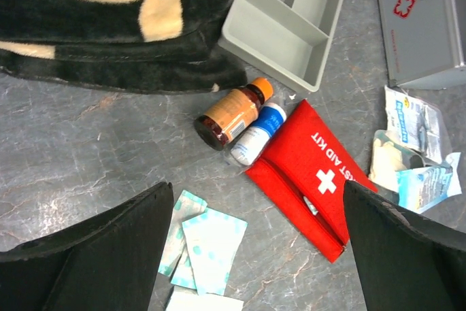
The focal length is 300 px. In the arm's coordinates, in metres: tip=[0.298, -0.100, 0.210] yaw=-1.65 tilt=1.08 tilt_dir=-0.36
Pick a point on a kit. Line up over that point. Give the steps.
Kit: at (443, 39)
Spot straight below the gripper: (176, 186)
Offset right in the image ≈ 0.345 m
Offset up in the image ≈ 0.203 m
Image right, in the arm's axes = (cos(yaw), sin(yaw)) = (cos(-1.65), sin(-1.65)) = (-0.079, -0.997)
Image up, in the arm's axes = (-sin(yaw), cos(yaw)) = (0.997, -0.079)
Move = offset right × image right + offset up × image up = 0.345 × (-0.079, -0.997) + 0.203 × (0.997, -0.079) = (0.175, -0.360) m
Target = tip + move = (0.298, -0.100) + (0.175, -0.360) = (0.473, -0.460) m
Length of the move = √(0.175² + (-0.360)²) = 0.400 m
Lined up before moving (within 0.02 m)? 0.400 ≥ 0.02, so no
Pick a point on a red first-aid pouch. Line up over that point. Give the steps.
Red first-aid pouch: at (314, 175)
Spot straight below the gripper: (176, 186)
Offset right in the image ≈ 0.174 m
Offset up in the image ≈ 0.013 m
Image right, in the arm's axes = (cos(yaw), sin(yaw)) = (cos(-1.65), sin(-1.65)) = (-0.079, -0.997)
Image up, in the arm's axes = (-sin(yaw), cos(yaw)) = (0.997, -0.079)
Move = offset right × image right + offset up × image up = 0.174 × (-0.079, -0.997) + 0.013 × (0.997, -0.079) = (-0.001, -0.175) m
Target = tip + move = (0.298, -0.100) + (-0.001, -0.175) = (0.297, -0.275) m
Length of the move = √((-0.001)² + (-0.175)²) = 0.175 m
Lined up before moving (within 0.02 m)? 0.175 ≥ 0.02, so no
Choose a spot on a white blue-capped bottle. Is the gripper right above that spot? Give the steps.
White blue-capped bottle: at (260, 131)
Spot straight below the gripper: (176, 186)
Offset right in the image ≈ 0.089 m
Offset up in the image ≈ 0.063 m
Image right, in the arm's axes = (cos(yaw), sin(yaw)) = (cos(-1.65), sin(-1.65)) = (-0.079, -0.997)
Image up, in the arm's axes = (-sin(yaw), cos(yaw)) = (0.997, -0.079)
Move = offset right × image right + offset up × image up = 0.089 × (-0.079, -0.997) + 0.063 × (0.997, -0.079) = (0.056, -0.094) m
Target = tip + move = (0.298, -0.100) + (0.056, -0.094) = (0.354, -0.194) m
Length of the move = √(0.056² + (-0.094)²) = 0.109 m
Lined up (within 0.02 m)? 0.109 ≥ 0.02, so no
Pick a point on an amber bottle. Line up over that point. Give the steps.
Amber bottle: at (233, 113)
Spot straight below the gripper: (176, 186)
Offset right in the image ≈ 0.050 m
Offset up in the image ≈ 0.077 m
Image right, in the arm's axes = (cos(yaw), sin(yaw)) = (cos(-1.65), sin(-1.65)) = (-0.079, -0.997)
Image up, in the arm's axes = (-sin(yaw), cos(yaw)) = (0.997, -0.079)
Move = offset right × image right + offset up × image up = 0.050 × (-0.079, -0.997) + 0.077 × (0.997, -0.079) = (0.073, -0.056) m
Target = tip + move = (0.298, -0.100) + (0.073, -0.056) = (0.371, -0.156) m
Length of the move = √(0.073² + (-0.056)²) = 0.092 m
Lined up before moving (within 0.02 m)? 0.092 ≥ 0.02, so no
